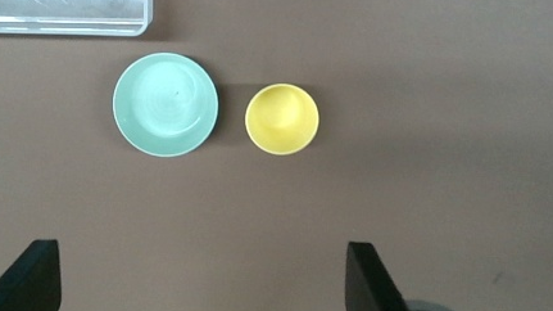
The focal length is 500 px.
[request] What's the distance to the yellow cup from the camera position?
[reply] About 60.3cm.
[request] Is the yellow cup more than 10cm in width?
[reply] No.
[request] Any idea how wide the mint-green bowl is?
[reply] About 12.2cm.
[request] What's the range from the camera to the mint-green bowl?
[reply] About 60.7cm.
